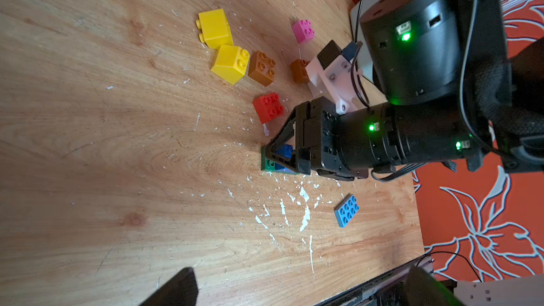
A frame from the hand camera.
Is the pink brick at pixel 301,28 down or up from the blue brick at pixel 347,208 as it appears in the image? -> up
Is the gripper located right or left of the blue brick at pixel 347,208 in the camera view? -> left
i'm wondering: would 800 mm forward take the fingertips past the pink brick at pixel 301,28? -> yes
